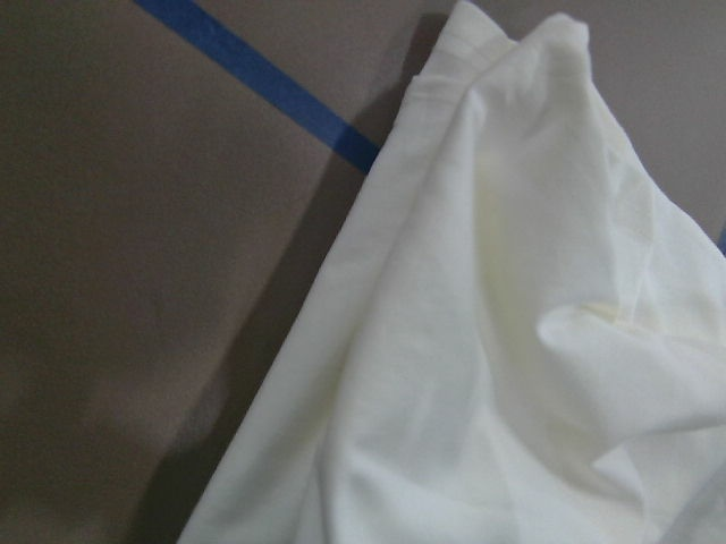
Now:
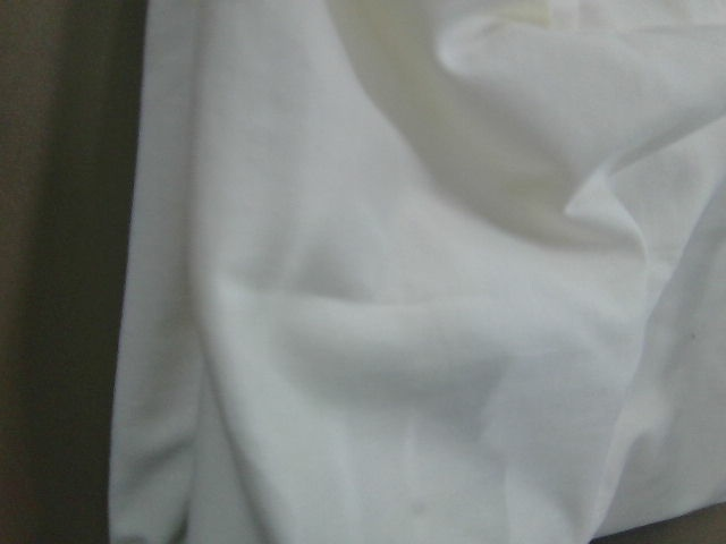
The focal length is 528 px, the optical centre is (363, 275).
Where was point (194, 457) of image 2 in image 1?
out of view
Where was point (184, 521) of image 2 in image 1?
out of view
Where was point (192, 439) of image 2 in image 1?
out of view
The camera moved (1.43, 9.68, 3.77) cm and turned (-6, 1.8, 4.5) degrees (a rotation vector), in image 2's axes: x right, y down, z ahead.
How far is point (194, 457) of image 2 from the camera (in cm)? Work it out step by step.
In image 1: out of view, so can't triangulate
Estimated depth ~ 13.1 cm
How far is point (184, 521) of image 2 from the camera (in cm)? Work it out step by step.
In image 1: out of view, so can't triangulate
Estimated depth ~ 13.1 cm
